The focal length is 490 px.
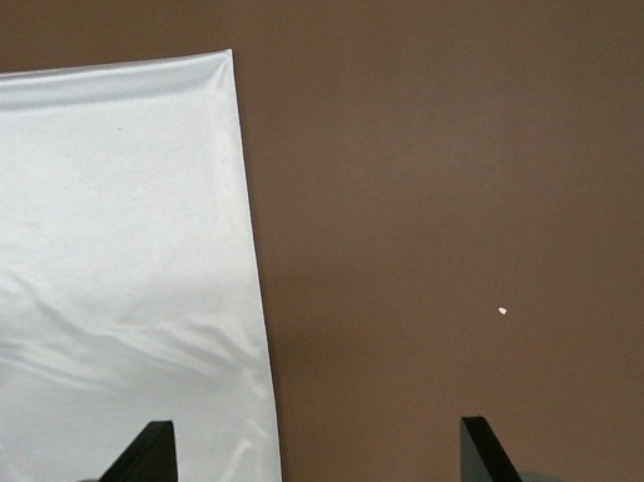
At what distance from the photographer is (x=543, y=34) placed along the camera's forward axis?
578 millimetres

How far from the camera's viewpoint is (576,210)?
59.0cm

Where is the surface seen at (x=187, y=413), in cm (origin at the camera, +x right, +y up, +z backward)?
(-17.4, -22.4, -63.2)

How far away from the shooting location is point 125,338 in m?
0.629

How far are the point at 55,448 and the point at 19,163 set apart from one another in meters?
0.369

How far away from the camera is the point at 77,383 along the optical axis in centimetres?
63.6

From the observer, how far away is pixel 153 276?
24.48 inches

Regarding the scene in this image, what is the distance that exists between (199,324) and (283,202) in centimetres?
18.9

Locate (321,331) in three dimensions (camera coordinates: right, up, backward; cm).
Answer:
(0.0, -11.5, -61.7)

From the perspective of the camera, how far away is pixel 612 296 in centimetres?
59.5

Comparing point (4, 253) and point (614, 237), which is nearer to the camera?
point (614, 237)

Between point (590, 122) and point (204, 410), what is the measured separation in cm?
60.9

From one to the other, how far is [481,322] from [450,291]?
5.8 cm

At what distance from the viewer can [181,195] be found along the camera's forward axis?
0.613 metres

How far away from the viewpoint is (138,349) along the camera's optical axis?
2.065 ft

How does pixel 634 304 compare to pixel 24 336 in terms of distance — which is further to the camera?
pixel 24 336

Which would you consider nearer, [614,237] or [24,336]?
[614,237]

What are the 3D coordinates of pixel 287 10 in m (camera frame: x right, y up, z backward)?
(-0.041, 0.279, -0.592)

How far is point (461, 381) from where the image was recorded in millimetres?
612

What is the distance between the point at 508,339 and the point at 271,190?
0.355m

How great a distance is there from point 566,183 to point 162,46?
1.725ft
